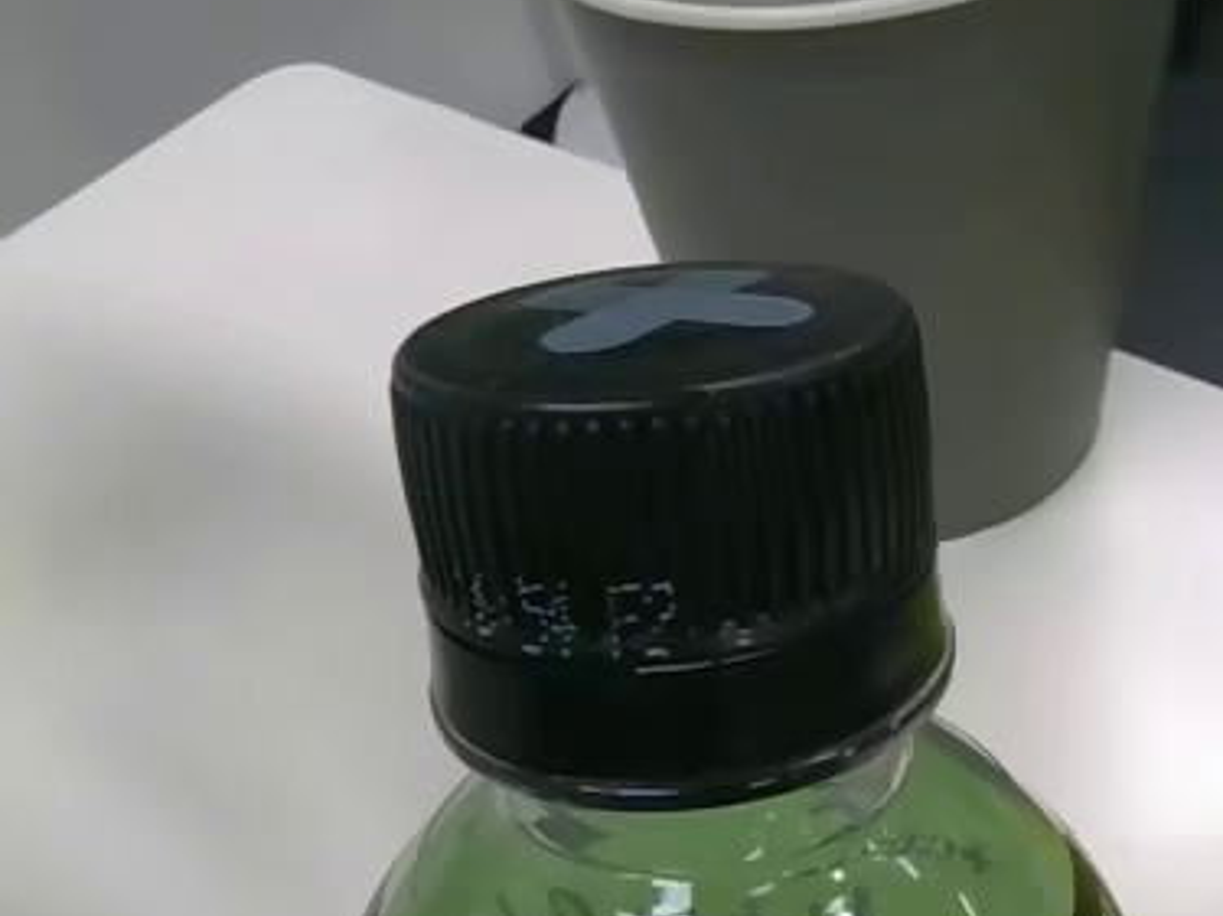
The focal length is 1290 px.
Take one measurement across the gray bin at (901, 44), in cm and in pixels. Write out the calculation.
Actual span: about 17.8 cm
Edges: (572, 26), (1146, 150)
Span in the image = sqrt((1146 - 572)^2 + (150 - 26)^2) = 587 px
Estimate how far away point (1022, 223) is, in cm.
37.9
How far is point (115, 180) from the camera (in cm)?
78.3
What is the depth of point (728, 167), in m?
0.366
